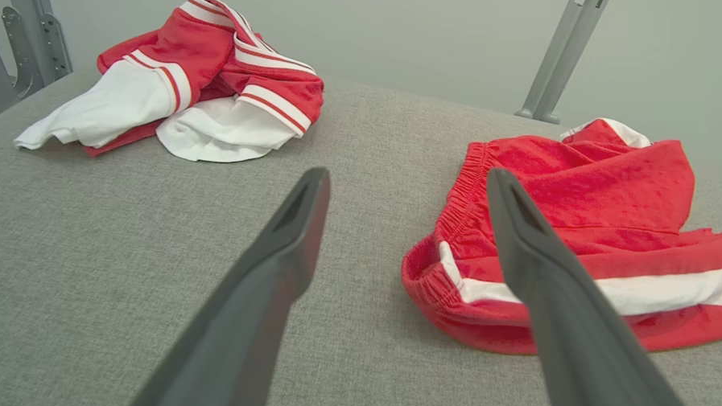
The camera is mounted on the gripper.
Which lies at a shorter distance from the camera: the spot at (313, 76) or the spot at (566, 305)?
the spot at (566, 305)
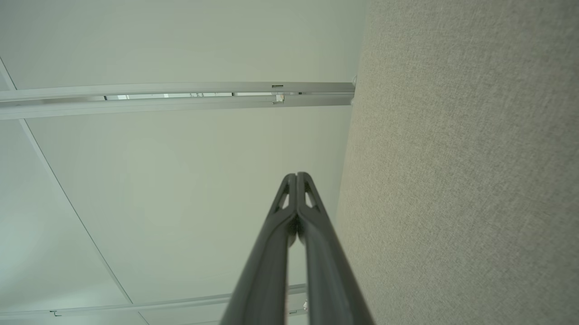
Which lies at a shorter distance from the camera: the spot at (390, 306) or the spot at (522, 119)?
the spot at (522, 119)
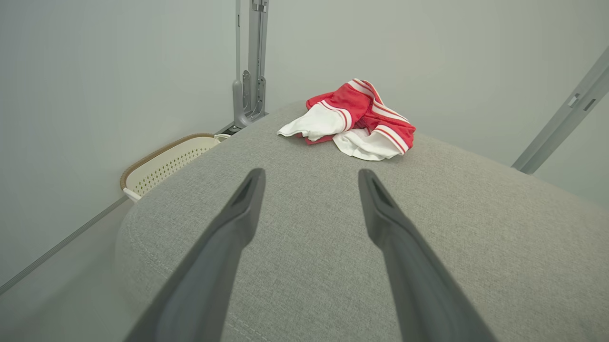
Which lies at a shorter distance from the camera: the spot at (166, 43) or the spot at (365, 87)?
the spot at (365, 87)
